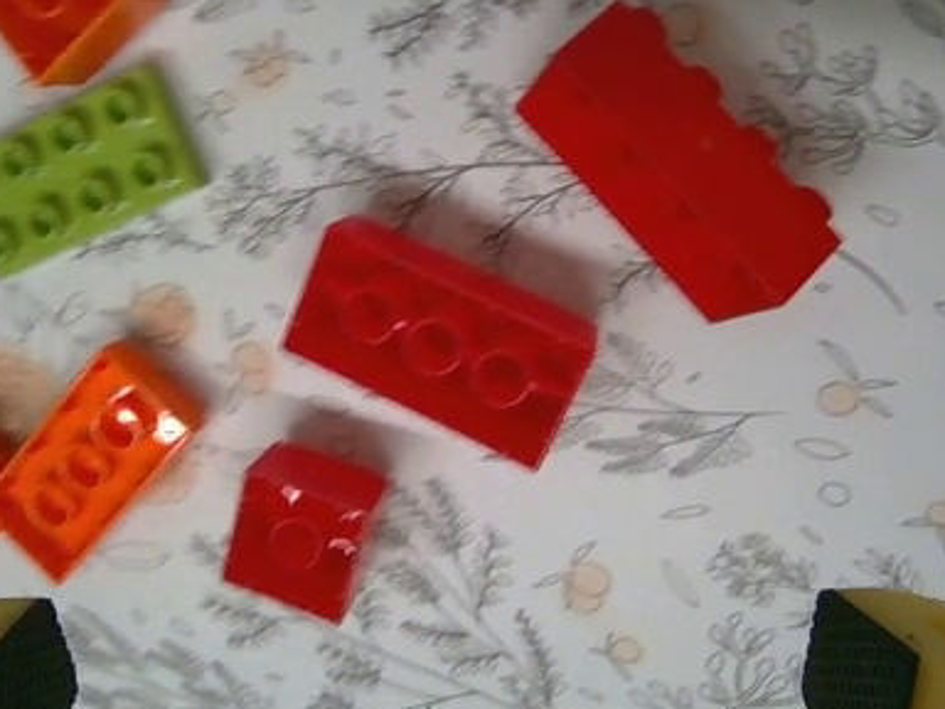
| object width the small red brick located at (303, 528) (mm) | 30 |
| the orange brick located at (94, 454) depth (from camera) (mm) | 246 |
| depth at the long red brick located at (439, 338) (mm) | 208 |
